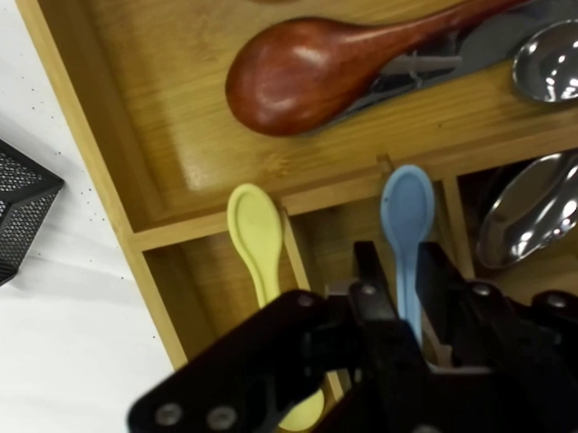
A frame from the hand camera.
In this image, the depth of the blue spoon located at (x=407, y=207) is roughly fifteen centimetres.
From where the picture was taken, the brown wooden spoon located at (x=296, y=76) is about sixteen centimetres away.
Point (x=144, y=295) has a depth from the camera of eighteen centimetres.
